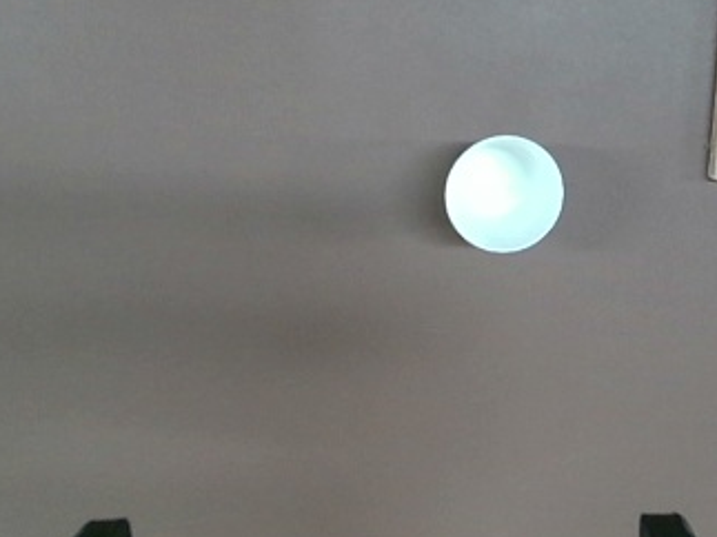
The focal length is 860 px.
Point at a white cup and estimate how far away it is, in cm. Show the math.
Pixel: (505, 180)
Edge pixels: (503, 136), (503, 251)
Apparent span = 251 - 136 = 115 px
Physical span: about 8.0 cm
Depth = focal length * physical span / apparent span = 860 * 8.0 / 115 = 59.8 cm
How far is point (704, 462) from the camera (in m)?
0.673
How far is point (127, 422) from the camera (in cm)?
66.8
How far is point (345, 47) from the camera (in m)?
0.623
